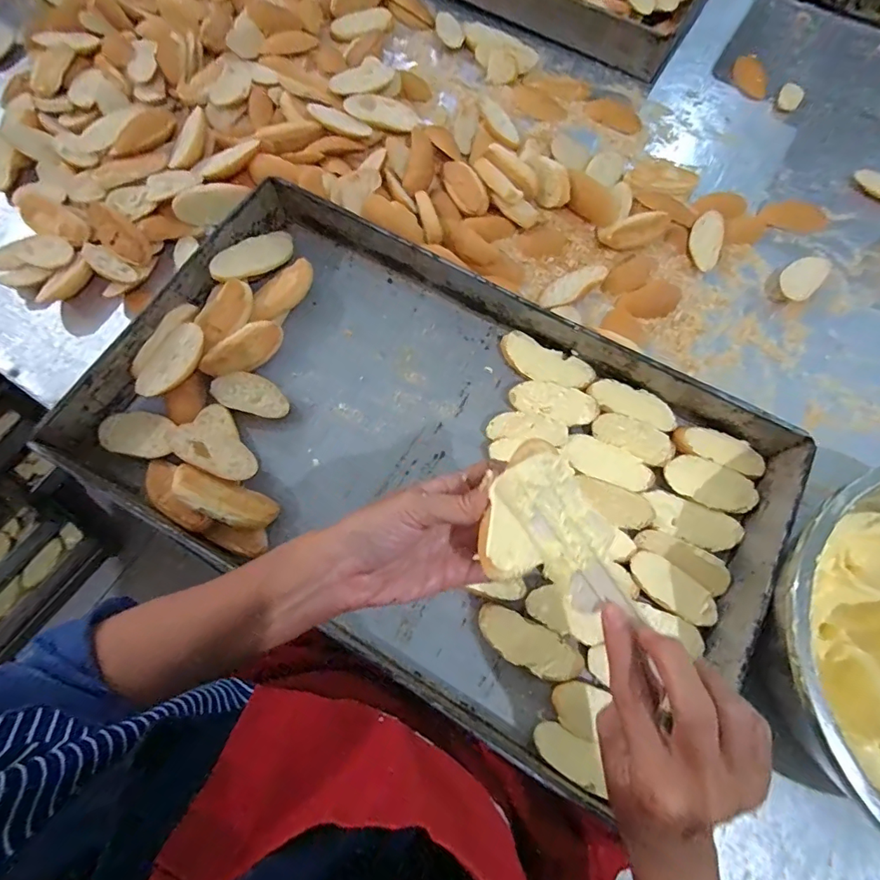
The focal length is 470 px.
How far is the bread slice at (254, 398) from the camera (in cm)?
48.5
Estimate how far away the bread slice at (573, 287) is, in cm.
54.6
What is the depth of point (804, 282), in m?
0.549
